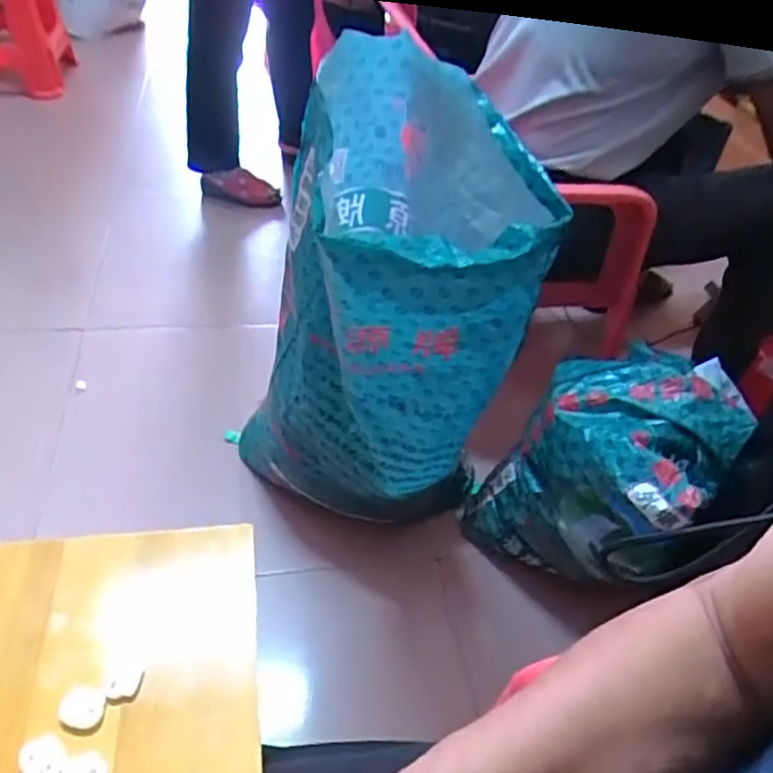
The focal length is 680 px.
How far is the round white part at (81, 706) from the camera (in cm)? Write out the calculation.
Edges: (57, 708), (105, 708)
Actual size ≈ 2.6 cm
Size in the image = 105 - 57 = 48 px
Distance = focal length × actual size / size in the image = 680 × 2.6 / 48 = 36.8 cm
